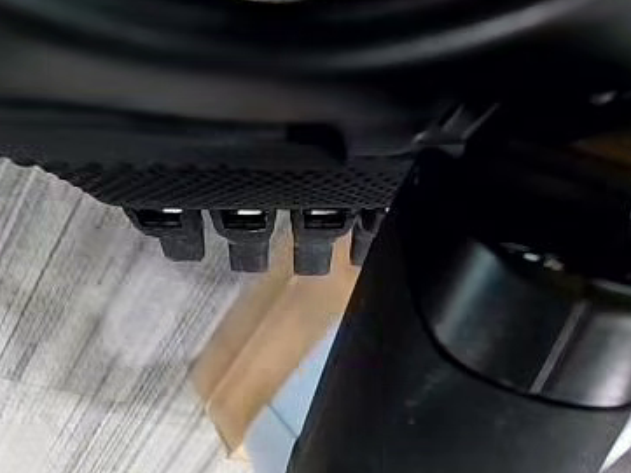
- Would you say the spot at pixel (579, 437) lies more than 3 centimeters from where the camera is? Reply YES or NO.
= YES
- what depth is the spot at pixel (121, 185) at
Report lengths in centimetres. Digits only.
= 9.2
- Which has more distance from the camera: the spot at pixel (222, 32) or the spot at pixel (282, 166)?
= spot at pixel (282, 166)
- What's the z-distance of the spot at pixel (271, 198) from the camera, in centimetres? Digits only.
= 9.9
- What distance is the spot at pixel (13, 416) from the camera at, in centimetres? Digits only.
= 61.9
- I'm wondering how far the spot at pixel (271, 198) is from the spot at pixel (121, 185). Report lengths in centimetres. Digits only.
= 2.7
